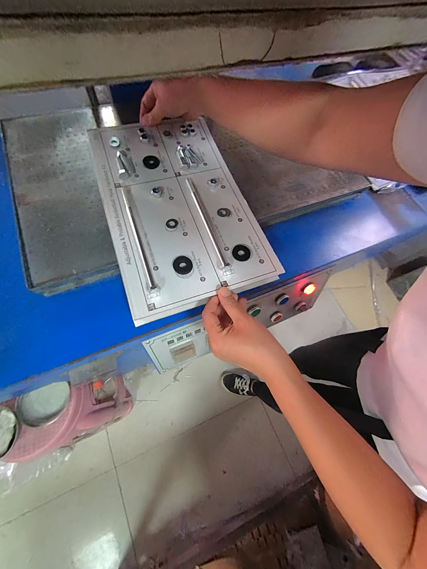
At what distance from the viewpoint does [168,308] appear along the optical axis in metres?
0.29

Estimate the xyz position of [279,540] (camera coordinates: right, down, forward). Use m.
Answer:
(0.304, 1.186, 0.916)

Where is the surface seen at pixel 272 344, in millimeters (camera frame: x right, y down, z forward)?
(73, 75, 257)

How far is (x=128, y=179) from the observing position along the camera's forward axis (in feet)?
1.24

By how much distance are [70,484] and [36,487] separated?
5.92 inches

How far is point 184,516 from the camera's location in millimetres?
968

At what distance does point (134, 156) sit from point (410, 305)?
49.9 cm

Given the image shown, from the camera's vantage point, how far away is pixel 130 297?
0.965 feet

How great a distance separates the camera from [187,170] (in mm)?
402

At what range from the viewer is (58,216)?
1.172ft

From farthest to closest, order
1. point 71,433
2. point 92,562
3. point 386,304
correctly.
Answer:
point 386,304, point 92,562, point 71,433

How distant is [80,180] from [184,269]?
0.29 m

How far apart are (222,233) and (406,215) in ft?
1.71

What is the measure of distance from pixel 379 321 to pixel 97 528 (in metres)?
2.09

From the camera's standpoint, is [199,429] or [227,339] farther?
[199,429]

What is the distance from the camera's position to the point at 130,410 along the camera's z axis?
1.05 m

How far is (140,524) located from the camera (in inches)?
36.41

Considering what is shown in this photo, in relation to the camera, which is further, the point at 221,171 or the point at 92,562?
the point at 92,562

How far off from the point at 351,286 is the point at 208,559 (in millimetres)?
1780

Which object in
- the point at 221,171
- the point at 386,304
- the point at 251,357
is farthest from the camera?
the point at 386,304

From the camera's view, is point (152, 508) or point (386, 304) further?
point (386, 304)

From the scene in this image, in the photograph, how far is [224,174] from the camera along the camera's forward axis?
0.41m

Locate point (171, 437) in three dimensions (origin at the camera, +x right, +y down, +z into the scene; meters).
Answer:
(-0.233, 0.840, 1.082)
